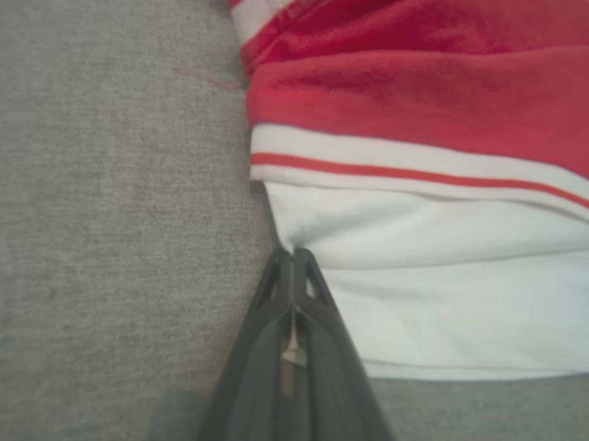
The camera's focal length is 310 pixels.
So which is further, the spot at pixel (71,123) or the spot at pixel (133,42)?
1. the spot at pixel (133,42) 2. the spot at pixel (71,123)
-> 1
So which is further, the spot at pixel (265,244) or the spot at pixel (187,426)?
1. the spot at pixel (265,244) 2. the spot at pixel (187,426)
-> 1
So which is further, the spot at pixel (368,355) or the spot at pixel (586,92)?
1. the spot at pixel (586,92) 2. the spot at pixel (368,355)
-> 1
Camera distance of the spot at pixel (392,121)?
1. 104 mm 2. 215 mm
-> 1
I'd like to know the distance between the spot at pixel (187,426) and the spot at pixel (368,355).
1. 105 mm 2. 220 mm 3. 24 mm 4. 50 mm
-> 4
